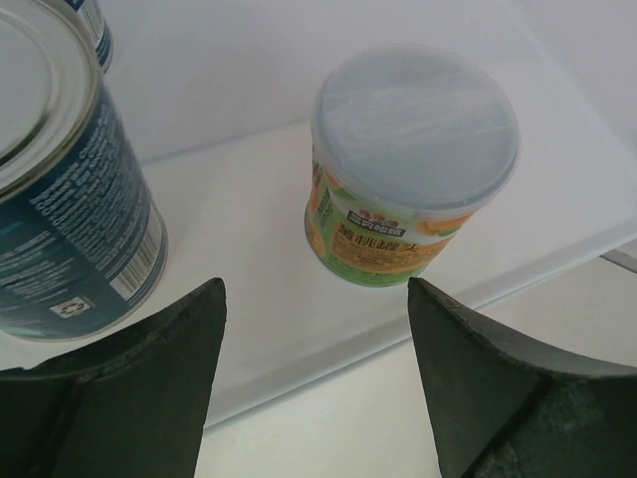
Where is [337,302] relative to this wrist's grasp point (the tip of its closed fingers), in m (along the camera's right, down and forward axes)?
(0.010, 0.012, 0.043)

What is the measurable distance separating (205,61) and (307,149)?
0.300 feet

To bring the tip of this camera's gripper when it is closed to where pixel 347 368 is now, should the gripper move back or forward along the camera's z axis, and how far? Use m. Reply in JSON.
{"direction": "forward", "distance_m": 0.034}

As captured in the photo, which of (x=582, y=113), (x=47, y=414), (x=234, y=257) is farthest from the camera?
(x=582, y=113)

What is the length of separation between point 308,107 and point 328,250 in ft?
0.344

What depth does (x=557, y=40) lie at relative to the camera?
1.268 feet

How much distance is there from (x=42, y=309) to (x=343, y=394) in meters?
0.319

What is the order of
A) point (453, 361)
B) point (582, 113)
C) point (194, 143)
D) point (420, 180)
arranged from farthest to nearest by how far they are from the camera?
point (582, 113)
point (194, 143)
point (420, 180)
point (453, 361)

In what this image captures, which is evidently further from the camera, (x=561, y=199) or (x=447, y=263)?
(x=561, y=199)

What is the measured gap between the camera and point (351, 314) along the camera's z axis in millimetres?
190

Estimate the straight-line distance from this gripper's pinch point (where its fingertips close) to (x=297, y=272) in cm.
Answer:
4.8

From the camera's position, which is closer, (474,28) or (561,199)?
(561,199)

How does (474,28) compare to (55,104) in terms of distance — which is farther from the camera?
(474,28)

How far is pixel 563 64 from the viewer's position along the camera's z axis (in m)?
0.278

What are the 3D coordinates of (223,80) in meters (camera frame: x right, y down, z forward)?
(-0.061, -0.100, 0.242)

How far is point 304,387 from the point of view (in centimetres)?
17.7

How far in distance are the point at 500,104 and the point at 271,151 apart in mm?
126

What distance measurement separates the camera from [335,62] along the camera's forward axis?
0.257 metres

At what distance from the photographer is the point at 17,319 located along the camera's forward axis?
0.131m

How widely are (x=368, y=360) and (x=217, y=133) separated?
0.152 meters

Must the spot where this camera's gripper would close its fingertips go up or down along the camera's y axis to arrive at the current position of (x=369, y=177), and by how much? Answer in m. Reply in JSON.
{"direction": "up", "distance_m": 0.039}

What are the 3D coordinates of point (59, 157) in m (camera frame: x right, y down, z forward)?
(-0.062, -0.019, 0.091)

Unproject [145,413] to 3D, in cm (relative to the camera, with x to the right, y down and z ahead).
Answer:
(-3.7, 3.7, 8.2)

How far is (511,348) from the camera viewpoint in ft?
0.265

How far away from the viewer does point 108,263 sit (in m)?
0.134

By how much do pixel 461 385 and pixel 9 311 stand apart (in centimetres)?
13.8

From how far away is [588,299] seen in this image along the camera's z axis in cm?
56.1
